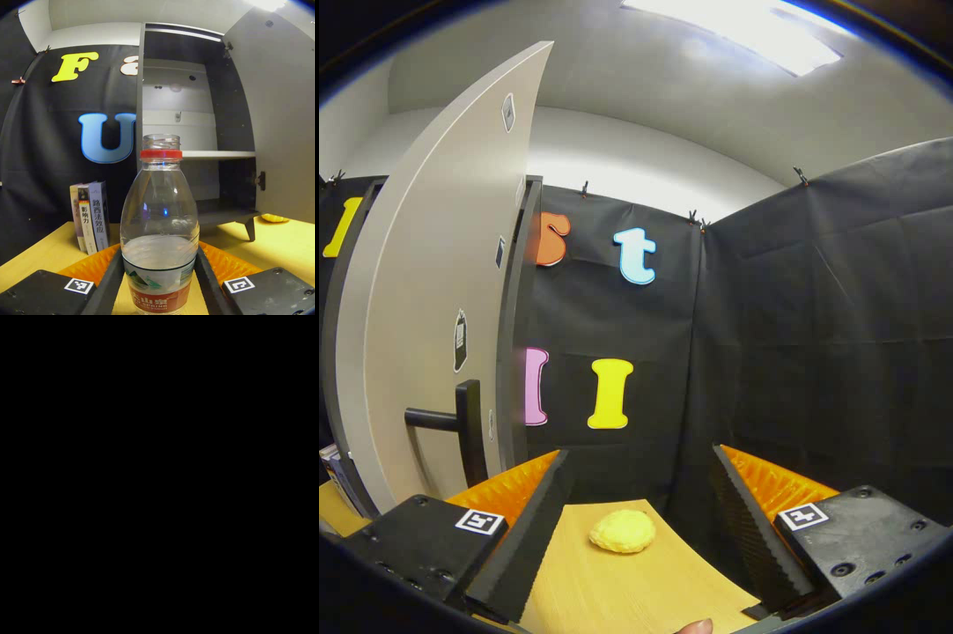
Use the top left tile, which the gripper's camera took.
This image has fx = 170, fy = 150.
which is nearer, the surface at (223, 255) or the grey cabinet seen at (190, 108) The surface at (223, 255).
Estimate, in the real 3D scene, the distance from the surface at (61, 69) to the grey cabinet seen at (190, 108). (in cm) Around 88.0 centimetres.
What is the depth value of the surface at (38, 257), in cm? Around 30.7 centimetres.
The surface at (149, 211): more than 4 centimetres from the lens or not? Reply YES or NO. YES.
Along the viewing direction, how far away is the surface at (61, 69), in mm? Around 788 millimetres.
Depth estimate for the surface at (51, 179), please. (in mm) Around 717 millimetres.
